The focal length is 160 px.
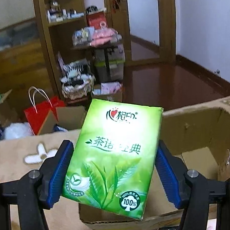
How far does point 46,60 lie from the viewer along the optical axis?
107.8cm

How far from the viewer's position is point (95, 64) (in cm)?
142.5

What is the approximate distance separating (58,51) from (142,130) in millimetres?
1394

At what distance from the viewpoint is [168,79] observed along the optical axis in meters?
1.616

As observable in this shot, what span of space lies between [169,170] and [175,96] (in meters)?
1.373

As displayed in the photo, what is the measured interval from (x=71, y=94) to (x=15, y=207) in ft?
3.266

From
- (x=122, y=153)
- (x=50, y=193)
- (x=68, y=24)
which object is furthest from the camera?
(x=68, y=24)

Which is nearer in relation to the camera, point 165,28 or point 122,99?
point 122,99

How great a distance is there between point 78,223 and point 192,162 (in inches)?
9.50

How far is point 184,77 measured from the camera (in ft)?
5.385

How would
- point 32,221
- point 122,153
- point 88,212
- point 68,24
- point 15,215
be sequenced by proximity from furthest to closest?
point 68,24, point 15,215, point 88,212, point 122,153, point 32,221

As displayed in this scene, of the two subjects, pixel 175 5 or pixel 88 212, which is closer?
pixel 88 212

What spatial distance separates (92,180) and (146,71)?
1853 millimetres

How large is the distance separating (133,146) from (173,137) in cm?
19.6

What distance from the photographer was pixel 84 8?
3.671 ft

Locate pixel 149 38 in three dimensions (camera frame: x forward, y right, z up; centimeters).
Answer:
(180.6, 44.4, 97.8)

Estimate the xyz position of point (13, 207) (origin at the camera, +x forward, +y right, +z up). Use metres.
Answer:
(0.222, -0.199, -0.190)

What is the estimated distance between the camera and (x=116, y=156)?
8.9 cm

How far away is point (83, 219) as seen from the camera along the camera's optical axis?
0.431 ft

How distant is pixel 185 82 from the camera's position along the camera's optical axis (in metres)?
1.548

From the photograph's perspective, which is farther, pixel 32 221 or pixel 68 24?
pixel 68 24

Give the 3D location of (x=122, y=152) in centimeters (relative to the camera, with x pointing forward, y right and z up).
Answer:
(9.0, 0.4, -2.2)

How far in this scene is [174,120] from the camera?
0.789ft
